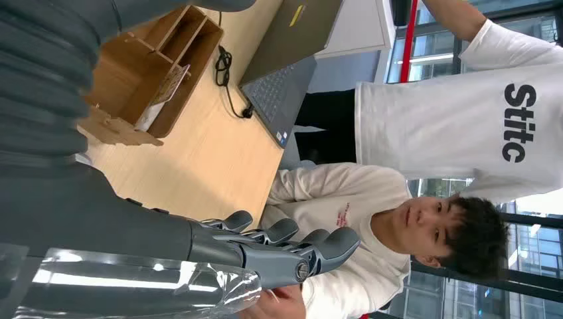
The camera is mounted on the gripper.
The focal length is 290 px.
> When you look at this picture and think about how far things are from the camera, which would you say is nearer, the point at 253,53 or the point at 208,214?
point at 208,214
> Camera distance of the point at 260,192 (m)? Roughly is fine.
0.63
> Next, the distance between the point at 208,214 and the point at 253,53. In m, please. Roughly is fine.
0.35
